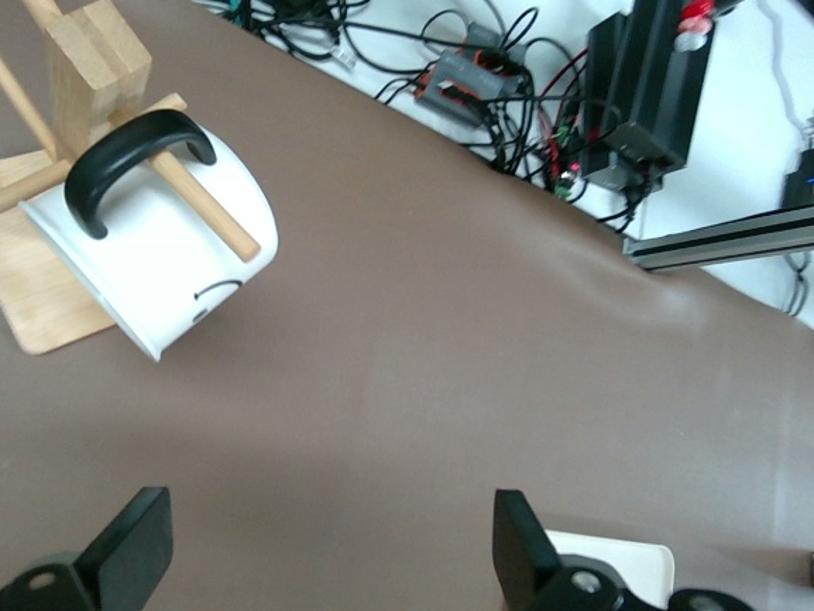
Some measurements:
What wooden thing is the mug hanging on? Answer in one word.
Rack
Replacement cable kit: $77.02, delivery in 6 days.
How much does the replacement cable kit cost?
$77.02
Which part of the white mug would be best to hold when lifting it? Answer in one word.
Handle
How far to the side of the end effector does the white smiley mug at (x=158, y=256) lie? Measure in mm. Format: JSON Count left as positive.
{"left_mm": 81}
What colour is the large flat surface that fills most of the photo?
Greyish brown
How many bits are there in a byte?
Eight bits
